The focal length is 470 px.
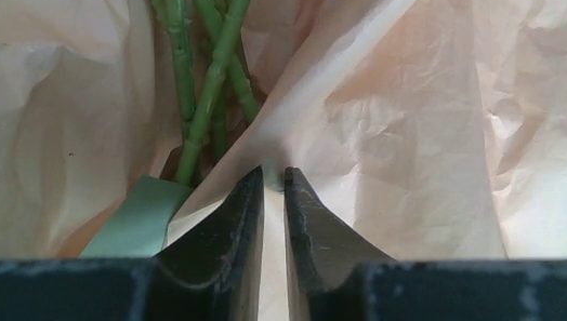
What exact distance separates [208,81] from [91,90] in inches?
1.20

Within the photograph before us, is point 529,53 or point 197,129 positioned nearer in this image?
point 197,129

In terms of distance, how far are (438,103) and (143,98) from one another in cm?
9.6

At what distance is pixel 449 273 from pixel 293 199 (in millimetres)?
82

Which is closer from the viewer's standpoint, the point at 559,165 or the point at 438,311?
the point at 438,311

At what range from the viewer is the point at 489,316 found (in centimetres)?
3.2

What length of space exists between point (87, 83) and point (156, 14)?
1.01 inches

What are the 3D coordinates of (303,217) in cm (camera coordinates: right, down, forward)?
(0.4, 1.2, 10.2)

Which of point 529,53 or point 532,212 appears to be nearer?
point 529,53

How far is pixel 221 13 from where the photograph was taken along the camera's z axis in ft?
0.414

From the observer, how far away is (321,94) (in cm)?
14.1

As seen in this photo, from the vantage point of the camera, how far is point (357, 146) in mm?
155

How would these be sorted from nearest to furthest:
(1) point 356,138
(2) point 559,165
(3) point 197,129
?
(3) point 197,129 < (1) point 356,138 < (2) point 559,165

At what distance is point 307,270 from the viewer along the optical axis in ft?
0.236

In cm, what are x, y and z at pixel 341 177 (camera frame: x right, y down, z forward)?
(1.9, 0.6, 15.7)

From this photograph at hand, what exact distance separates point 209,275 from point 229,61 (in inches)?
2.88

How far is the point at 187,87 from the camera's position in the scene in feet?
0.418

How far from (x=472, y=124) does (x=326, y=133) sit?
2.11 inches

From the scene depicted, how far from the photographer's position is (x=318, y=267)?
74 mm

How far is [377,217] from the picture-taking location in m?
0.164

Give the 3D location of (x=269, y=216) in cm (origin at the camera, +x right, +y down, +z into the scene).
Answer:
(-0.5, 1.8, 15.4)

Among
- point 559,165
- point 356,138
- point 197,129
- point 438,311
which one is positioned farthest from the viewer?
point 559,165

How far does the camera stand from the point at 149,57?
0.122 meters
